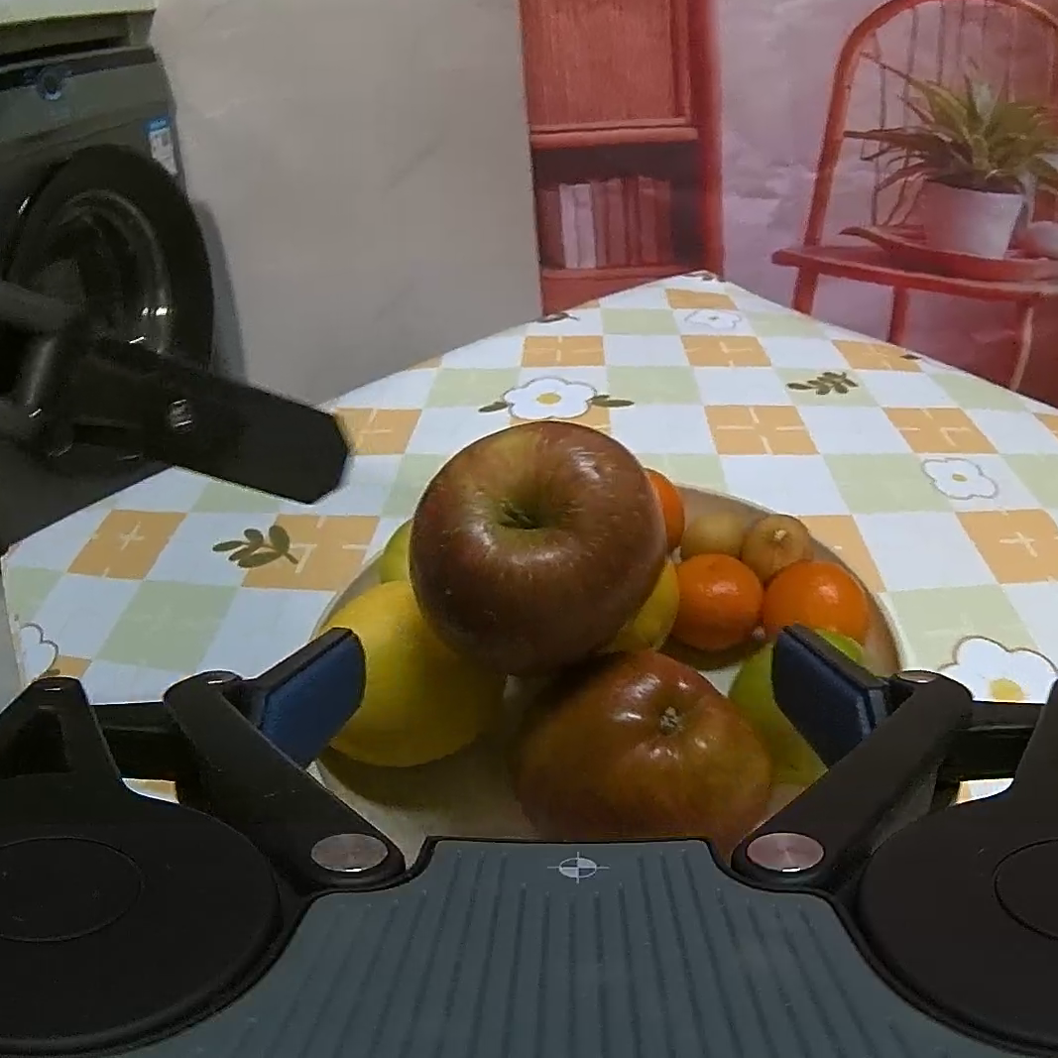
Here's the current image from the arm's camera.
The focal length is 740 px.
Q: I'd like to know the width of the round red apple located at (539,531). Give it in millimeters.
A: about 57 mm
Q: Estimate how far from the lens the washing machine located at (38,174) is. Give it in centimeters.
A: about 72.0 cm
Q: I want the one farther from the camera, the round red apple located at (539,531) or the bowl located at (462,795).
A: the bowl
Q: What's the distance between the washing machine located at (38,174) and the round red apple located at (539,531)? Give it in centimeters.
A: about 95.8 cm
